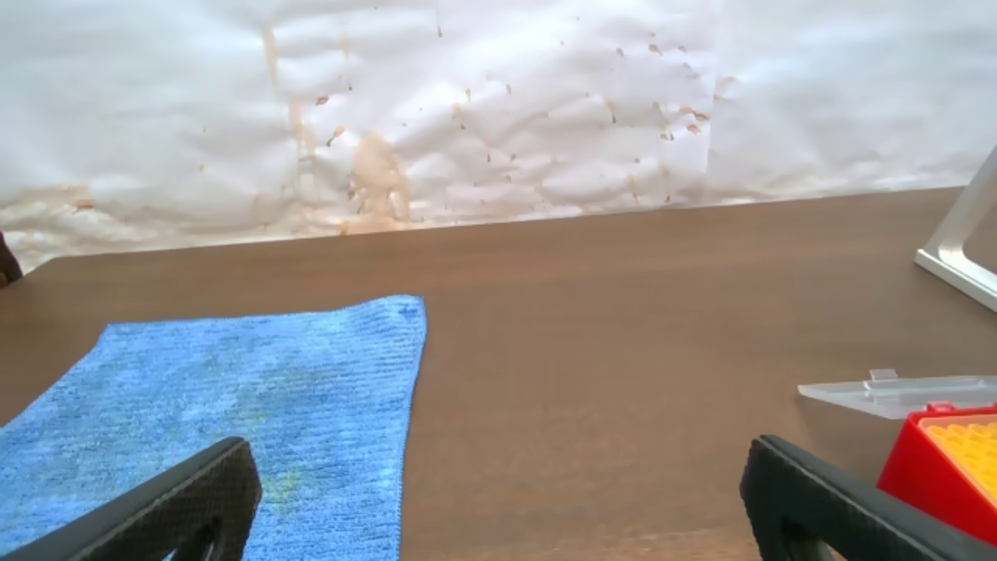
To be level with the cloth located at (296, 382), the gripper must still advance 22.3 centimeters.
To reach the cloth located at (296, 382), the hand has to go left.
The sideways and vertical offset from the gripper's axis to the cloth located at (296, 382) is 15.8 centimeters to the left and 16.1 centimeters down.
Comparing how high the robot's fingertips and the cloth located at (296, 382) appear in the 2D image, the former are lower.
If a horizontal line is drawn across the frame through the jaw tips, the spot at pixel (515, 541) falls below it.
